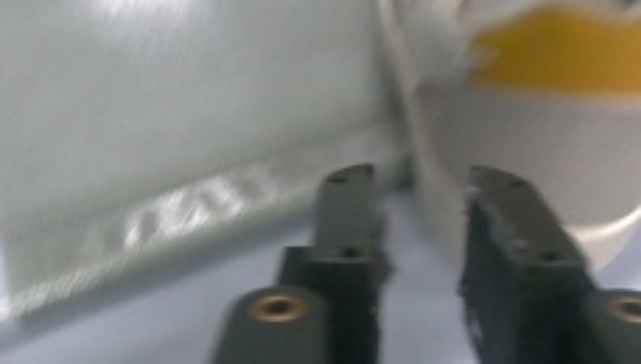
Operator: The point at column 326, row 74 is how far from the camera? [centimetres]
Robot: 20.6cm
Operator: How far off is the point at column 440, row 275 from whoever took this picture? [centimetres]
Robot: 16.7cm
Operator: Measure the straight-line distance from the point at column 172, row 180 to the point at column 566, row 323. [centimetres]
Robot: 12.7cm
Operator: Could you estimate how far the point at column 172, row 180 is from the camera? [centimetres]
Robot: 17.8cm
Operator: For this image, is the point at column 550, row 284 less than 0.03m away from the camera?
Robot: No
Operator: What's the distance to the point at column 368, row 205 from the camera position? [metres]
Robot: 0.099m
